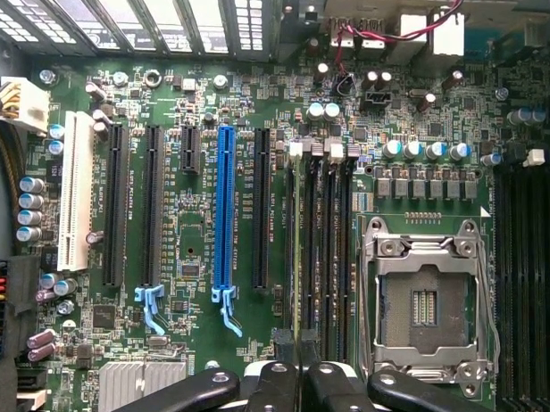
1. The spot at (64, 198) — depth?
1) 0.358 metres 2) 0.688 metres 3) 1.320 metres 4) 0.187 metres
4)
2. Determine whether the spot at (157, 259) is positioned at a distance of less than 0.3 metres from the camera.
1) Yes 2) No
1)
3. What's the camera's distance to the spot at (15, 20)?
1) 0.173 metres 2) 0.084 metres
1)
